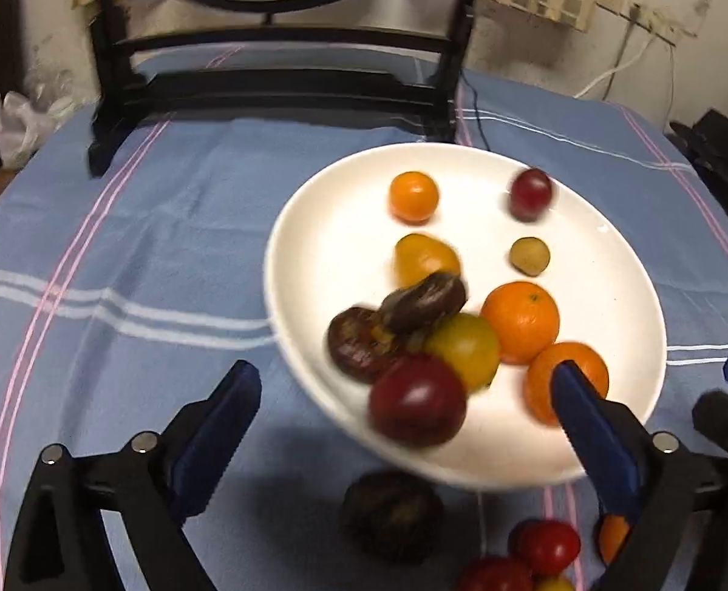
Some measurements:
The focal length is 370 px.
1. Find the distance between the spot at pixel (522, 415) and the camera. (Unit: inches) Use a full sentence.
The depth of the spot at pixel (522, 415) is 7 in.
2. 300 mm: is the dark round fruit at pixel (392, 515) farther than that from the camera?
No
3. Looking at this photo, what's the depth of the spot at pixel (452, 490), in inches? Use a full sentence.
In camera coordinates, the spot at pixel (452, 490) has a depth of 6 in.
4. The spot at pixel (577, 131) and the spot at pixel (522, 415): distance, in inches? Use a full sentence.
distance from the spot at pixel (577, 131) to the spot at pixel (522, 415) is roughly 17 in
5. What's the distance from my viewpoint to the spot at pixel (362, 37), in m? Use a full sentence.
The spot at pixel (362, 37) appears at a camera distance of 0.27 m.
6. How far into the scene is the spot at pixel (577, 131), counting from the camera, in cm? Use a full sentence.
From the viewpoint of this photo, the spot at pixel (577, 131) is 42 cm away.
